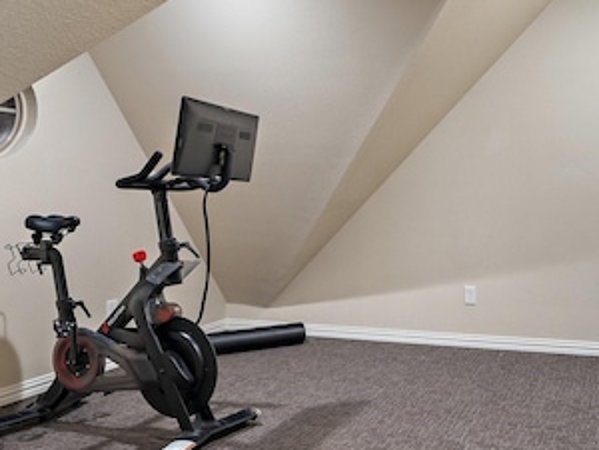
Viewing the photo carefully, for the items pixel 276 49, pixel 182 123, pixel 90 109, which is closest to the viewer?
pixel 182 123

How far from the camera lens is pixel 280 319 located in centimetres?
483

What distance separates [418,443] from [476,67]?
2.38 m

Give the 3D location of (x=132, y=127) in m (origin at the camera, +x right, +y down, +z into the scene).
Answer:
(-1.04, -0.65, 4.15)

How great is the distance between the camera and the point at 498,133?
3842 millimetres

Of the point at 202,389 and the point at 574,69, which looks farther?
the point at 574,69

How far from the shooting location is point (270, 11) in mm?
3207

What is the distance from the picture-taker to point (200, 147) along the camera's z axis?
270cm

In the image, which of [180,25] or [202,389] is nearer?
[202,389]

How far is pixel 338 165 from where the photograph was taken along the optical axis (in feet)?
11.9

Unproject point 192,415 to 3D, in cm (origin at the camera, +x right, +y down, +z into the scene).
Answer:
(-45, 85, 286)

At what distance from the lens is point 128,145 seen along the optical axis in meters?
4.18

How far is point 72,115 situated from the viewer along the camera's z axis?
12.5ft

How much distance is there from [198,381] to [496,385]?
5.15ft

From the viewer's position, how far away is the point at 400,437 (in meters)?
2.59

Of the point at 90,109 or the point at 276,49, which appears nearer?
the point at 276,49

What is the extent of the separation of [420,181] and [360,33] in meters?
1.41

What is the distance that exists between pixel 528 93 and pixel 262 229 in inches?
81.4

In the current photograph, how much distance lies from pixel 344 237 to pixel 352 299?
1.55 ft

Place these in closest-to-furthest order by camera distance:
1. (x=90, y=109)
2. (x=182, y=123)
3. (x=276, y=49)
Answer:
(x=182, y=123) → (x=276, y=49) → (x=90, y=109)

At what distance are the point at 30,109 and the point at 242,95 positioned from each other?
1.14 meters

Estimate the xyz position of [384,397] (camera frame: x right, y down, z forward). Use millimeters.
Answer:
(466, 911, 3129)

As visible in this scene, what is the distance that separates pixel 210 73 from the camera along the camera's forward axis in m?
3.59
